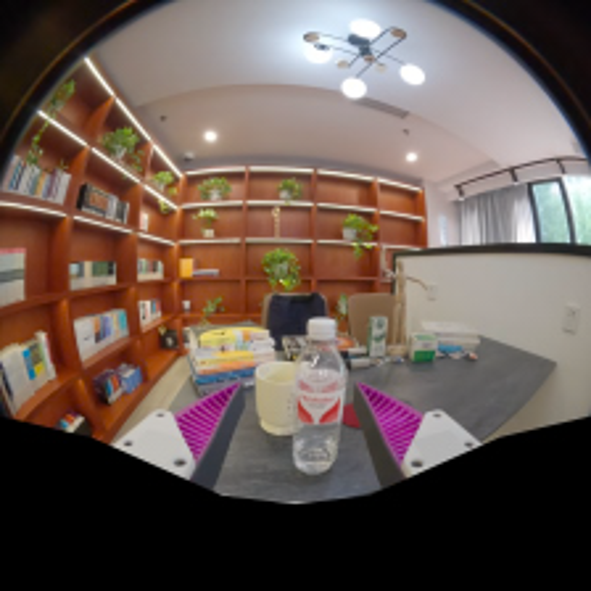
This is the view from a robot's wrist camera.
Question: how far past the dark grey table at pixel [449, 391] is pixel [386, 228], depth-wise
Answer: 2.4 m

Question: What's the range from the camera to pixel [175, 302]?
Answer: 2.4 m

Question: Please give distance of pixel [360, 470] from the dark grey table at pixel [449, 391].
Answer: 0.3 m

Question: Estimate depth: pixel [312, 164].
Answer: 2.5 m

